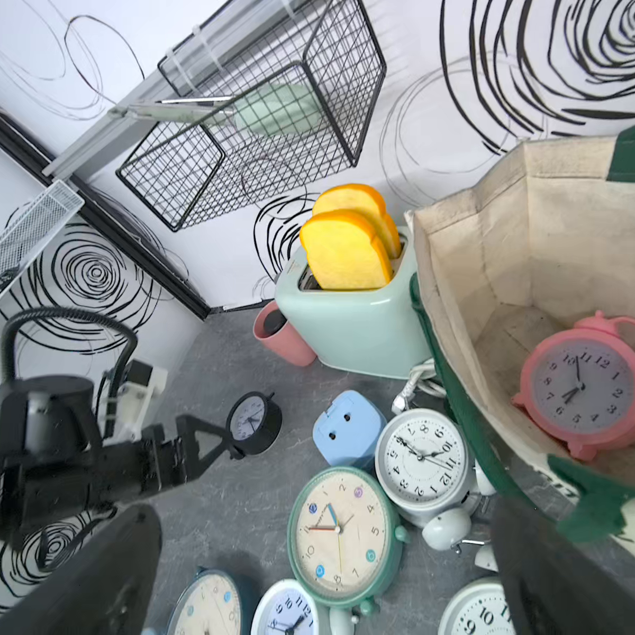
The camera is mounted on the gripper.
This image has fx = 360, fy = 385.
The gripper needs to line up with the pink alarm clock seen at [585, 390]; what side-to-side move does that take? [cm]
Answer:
About 25.4 centimetres right.
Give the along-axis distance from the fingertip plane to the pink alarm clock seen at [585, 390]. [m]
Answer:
I'd say 0.220 metres.
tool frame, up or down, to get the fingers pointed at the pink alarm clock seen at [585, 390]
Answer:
Move down.
